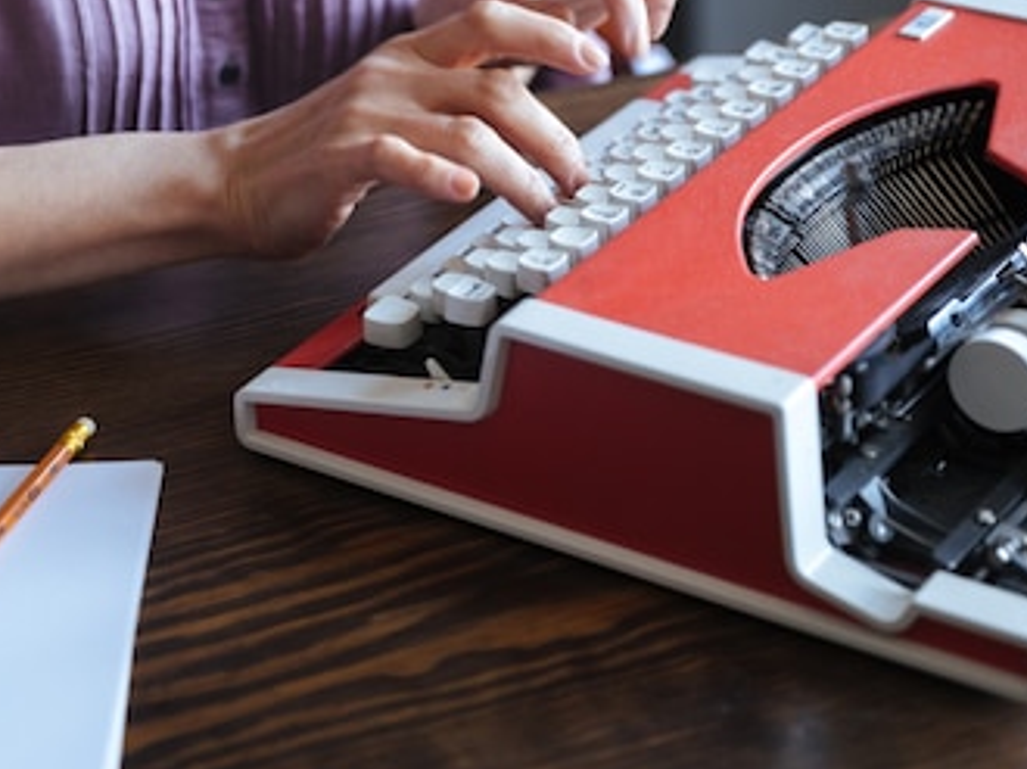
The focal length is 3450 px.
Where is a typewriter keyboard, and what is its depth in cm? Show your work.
Position in the image: (608, 191)
Edge pixels: (365, 340), (851, 23)
Size in the image = sqrt((851 - 365)^2 + (340 - 23)^2) = 580 px
Physical size: about 20.3 cm
Depth = focal length * physical size / size in the image = 3450 * 20.3 / 580 = 120.8 cm
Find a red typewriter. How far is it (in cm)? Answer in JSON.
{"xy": [854, 334], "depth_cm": 109.3}
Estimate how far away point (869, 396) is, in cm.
110.0
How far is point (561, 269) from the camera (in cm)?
114.4
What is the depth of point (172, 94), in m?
1.477
